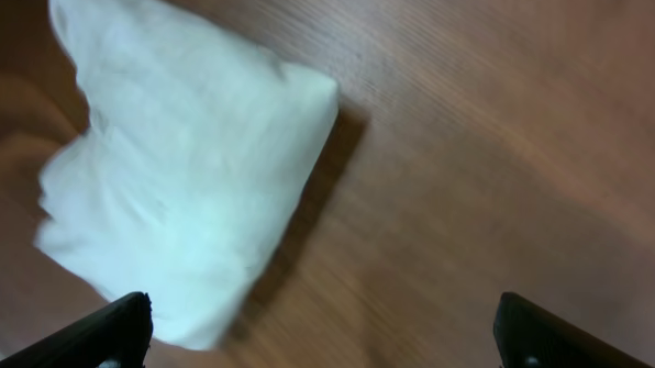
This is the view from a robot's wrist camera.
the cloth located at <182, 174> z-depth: 18.9 cm.
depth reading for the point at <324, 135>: 19.9 cm.
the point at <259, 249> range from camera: 20.6 cm.
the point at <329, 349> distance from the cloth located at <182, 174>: 15.3 cm.
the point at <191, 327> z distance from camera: 21.2 cm.
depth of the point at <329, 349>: 24.4 cm.
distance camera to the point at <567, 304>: 20.4 cm.
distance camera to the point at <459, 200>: 21.7 cm.
